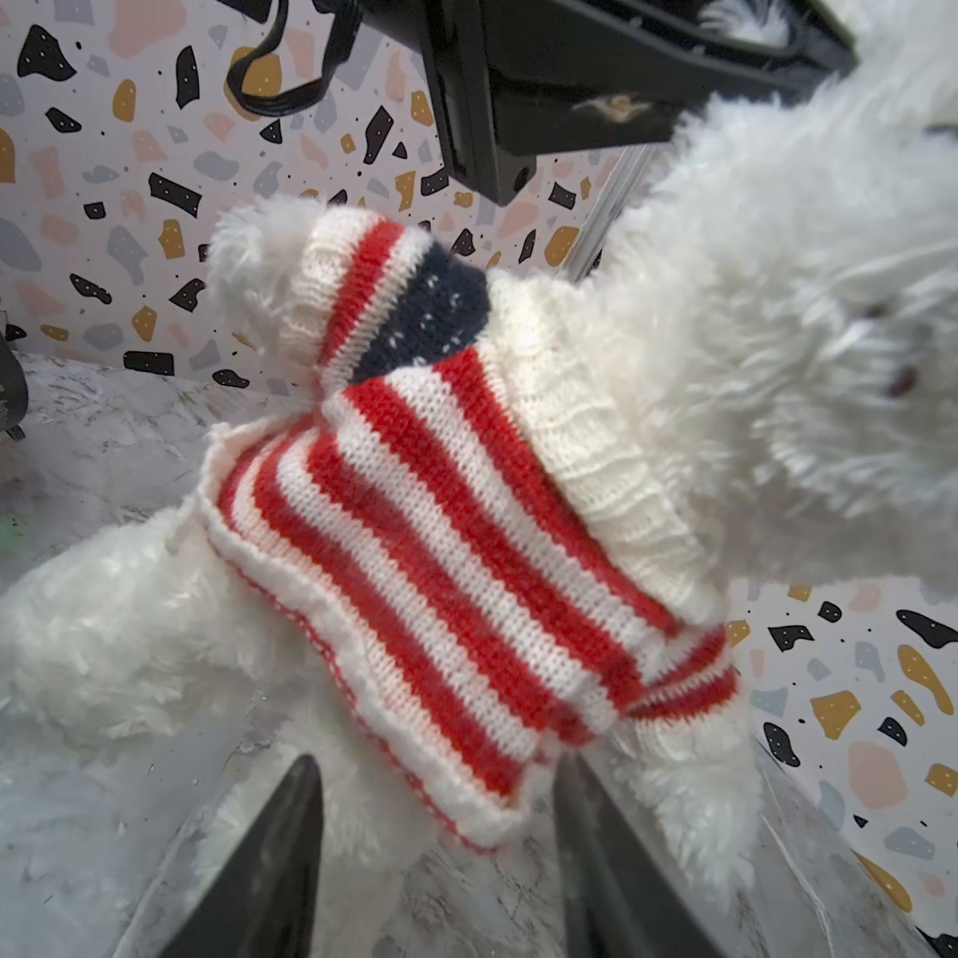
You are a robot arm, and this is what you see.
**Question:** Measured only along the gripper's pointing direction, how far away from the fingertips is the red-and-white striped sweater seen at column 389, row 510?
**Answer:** around 4.9 centimeters

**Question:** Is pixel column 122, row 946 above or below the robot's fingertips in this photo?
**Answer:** below

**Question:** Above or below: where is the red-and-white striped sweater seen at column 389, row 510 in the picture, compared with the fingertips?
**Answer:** above

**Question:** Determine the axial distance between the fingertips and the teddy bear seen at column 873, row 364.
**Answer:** around 2.0 centimeters

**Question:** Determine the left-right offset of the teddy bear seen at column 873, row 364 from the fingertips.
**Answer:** right: 6.9 centimeters

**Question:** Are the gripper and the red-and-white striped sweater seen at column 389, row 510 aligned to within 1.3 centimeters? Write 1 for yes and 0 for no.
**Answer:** 0

